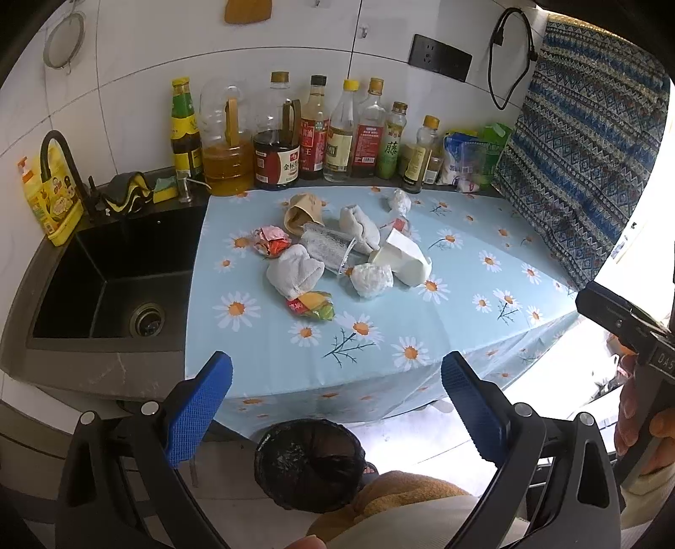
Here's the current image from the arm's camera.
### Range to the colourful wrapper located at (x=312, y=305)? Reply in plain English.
33.6cm, roughly.

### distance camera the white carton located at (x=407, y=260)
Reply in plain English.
That's 36.4cm.

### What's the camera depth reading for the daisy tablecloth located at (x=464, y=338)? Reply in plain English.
Maybe 36.0cm.

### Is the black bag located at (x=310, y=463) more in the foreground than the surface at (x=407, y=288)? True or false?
False.

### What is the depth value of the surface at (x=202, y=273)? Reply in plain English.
The surface at (x=202, y=273) sits about 37.0cm away.

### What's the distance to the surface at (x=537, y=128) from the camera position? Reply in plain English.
Roughly 48.9cm.

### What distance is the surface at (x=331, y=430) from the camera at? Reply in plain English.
Roughly 56.2cm from the viewpoint.

